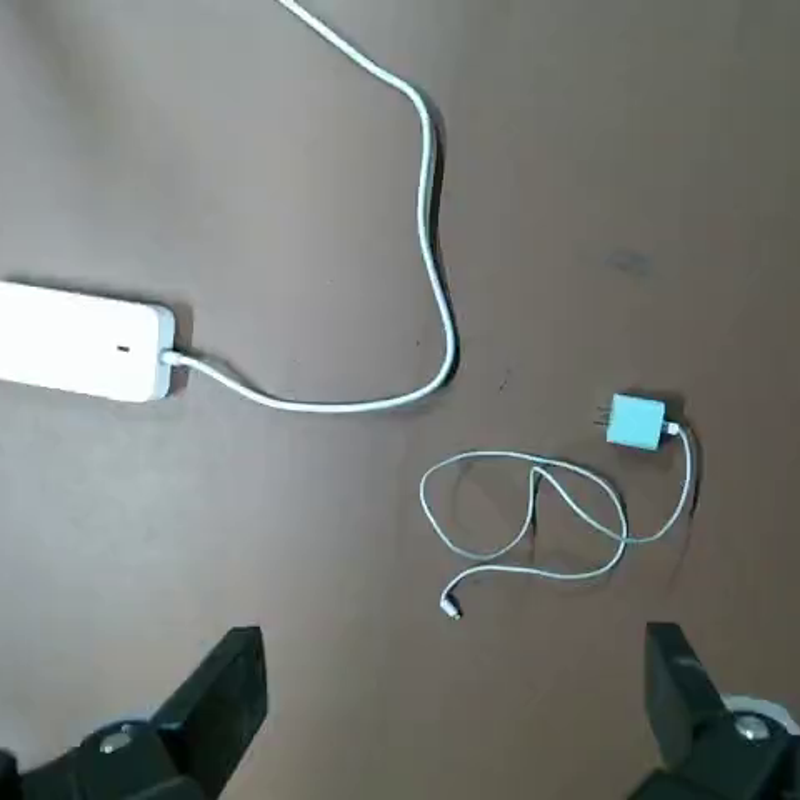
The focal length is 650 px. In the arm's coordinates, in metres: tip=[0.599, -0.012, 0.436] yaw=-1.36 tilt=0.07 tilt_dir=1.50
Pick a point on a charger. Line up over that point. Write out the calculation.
Charger: at (637, 424)
Spot straight below the gripper: (518, 416)
Offset right in the picture ~ 0.104 m
Offset up in the picture ~ -0.004 m
Picture right, in the arm's axes = (cos(yaw), sin(yaw)) = (cos(-1.36), sin(-1.36)) = (0.209, -0.978)
Picture up, in the arm's axes = (-sin(yaw), cos(yaw)) = (0.978, 0.209)
Move = offset right * picture right + offset up * picture up = 0.104 * (0.209, -0.978) + (-0.004) * (0.978, 0.209) = (0.018, -0.103) m
Goal = tip + move = (0.599, -0.012) + (0.018, -0.103) = (0.617, -0.115) m
Distance to move = sqrt(0.018**2 + (-0.103)**2) = 0.105 m
Lined up to begin with (within 0.02 m)? 0.105 >= 0.02, so no
